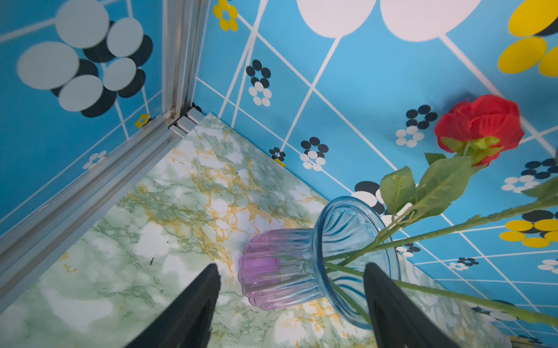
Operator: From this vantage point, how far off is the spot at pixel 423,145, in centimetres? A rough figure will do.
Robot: 31 centimetres
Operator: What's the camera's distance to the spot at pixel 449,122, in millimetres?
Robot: 246 millimetres
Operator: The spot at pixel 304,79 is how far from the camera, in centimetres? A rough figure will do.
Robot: 30 centimetres
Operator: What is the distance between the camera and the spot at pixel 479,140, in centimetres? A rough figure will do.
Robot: 21 centimetres
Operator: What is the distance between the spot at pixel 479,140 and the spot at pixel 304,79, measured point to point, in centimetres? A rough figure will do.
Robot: 23 centimetres
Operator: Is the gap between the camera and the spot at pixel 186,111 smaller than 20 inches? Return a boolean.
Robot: True
